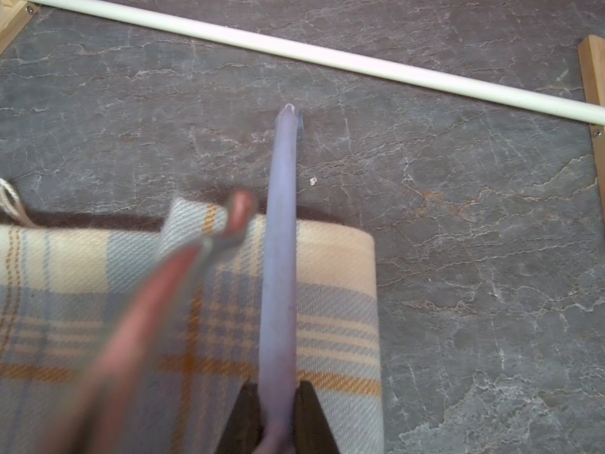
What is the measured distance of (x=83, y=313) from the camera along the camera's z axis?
170 mm

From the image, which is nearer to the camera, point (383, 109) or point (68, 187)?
point (68, 187)

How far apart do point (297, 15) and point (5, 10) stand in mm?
300

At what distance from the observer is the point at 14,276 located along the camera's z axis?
0.559 feet

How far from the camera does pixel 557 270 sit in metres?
0.243

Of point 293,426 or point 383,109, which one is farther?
point 383,109

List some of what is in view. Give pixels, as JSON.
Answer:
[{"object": "hanger", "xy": [280, 238]}]

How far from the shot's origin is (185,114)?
0.265 m

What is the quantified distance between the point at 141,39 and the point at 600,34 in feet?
1.611

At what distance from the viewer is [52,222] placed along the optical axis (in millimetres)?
215

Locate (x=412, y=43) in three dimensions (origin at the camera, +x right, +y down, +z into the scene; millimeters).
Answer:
(113, -180, 326)

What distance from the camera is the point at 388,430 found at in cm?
19.0

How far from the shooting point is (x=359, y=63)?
0.279m

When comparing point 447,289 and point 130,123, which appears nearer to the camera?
point 447,289

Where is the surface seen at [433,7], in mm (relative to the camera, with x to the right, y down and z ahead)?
(145, -231, 351)

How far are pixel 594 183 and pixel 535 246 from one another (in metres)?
0.087

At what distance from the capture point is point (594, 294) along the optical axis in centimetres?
23.9

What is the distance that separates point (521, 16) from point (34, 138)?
510 millimetres
